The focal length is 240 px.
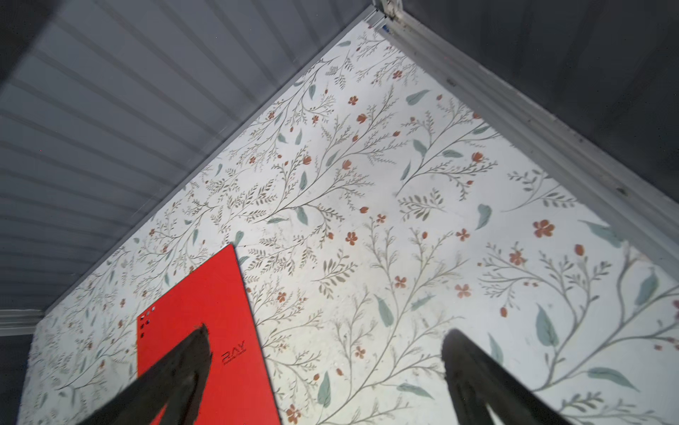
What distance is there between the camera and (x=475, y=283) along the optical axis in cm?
24.1

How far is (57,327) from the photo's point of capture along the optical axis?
1.978ft

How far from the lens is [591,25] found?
0.204 m

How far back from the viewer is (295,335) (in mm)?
312

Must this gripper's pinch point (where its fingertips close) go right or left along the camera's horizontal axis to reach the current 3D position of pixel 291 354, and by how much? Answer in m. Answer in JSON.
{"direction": "left", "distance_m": 0.046}

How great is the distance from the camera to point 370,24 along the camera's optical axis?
1.397 feet

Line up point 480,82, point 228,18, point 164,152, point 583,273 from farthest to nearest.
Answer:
point 164,152 > point 228,18 > point 480,82 > point 583,273

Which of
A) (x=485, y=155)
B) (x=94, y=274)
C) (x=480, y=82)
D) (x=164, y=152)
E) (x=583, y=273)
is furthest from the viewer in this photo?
(x=94, y=274)

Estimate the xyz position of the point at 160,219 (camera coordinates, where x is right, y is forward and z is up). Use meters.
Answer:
(-0.380, 0.541, -0.025)

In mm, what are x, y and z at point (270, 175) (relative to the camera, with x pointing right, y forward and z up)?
(-102, 424, 53)

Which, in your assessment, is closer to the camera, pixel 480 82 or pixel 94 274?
pixel 480 82

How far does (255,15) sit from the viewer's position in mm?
405

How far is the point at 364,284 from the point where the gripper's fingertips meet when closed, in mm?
205

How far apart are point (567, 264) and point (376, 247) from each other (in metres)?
0.177

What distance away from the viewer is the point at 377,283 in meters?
0.284

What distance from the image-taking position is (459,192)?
273mm

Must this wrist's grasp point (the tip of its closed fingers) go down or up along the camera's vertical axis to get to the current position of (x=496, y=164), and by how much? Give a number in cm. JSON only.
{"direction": "up", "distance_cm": 9.5}

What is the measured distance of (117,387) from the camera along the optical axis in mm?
438

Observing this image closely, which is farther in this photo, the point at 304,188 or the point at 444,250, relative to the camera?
the point at 304,188

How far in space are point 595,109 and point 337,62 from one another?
0.352 metres

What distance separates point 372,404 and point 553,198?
0.268 meters

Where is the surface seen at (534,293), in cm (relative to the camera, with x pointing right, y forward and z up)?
(19.0, 21.8, -7.4)

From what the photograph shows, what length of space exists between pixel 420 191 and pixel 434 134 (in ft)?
0.246

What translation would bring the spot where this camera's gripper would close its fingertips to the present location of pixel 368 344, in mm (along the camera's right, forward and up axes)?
(47, 174, -95)

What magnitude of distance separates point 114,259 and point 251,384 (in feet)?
1.648

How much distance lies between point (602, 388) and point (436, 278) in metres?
0.134

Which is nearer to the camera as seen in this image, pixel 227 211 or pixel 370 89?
pixel 370 89
